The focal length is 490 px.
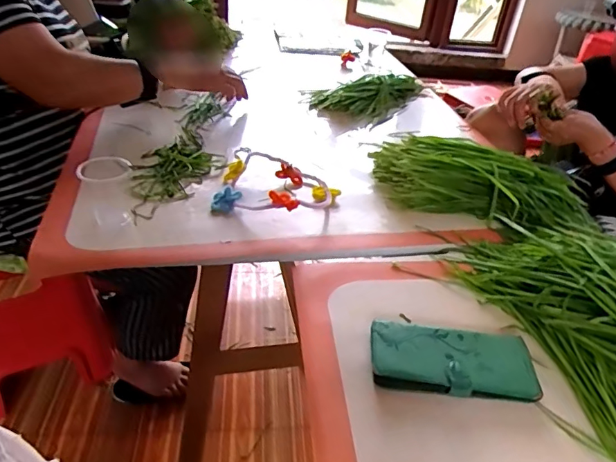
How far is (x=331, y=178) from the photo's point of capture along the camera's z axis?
3.007 ft

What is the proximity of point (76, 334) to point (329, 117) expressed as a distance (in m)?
0.87

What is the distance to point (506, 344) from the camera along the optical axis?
507mm

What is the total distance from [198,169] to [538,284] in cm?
50.4

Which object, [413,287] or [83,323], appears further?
[83,323]

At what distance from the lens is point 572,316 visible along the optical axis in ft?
1.64

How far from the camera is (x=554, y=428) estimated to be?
449 millimetres

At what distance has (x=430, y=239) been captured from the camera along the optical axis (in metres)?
0.69

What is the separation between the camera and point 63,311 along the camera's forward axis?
4.170 ft

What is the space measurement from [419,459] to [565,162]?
0.91 meters

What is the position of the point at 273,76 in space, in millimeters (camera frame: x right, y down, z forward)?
(-81, -367, 1151)

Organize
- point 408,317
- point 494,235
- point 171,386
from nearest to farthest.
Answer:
1. point 408,317
2. point 494,235
3. point 171,386

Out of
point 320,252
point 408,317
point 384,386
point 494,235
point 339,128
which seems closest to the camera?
point 384,386

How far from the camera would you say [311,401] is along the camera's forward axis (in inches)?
18.15

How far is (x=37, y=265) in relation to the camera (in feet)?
1.90

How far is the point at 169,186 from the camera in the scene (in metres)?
0.72

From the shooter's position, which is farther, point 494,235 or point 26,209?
point 26,209

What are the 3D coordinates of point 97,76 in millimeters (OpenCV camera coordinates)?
(-339, -249, 782)

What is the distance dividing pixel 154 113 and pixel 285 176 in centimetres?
32.5

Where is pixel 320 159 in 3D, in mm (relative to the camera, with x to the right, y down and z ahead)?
(25, -141, 956)

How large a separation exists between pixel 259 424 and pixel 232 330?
0.34 meters

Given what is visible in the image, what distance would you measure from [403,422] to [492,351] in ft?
0.41
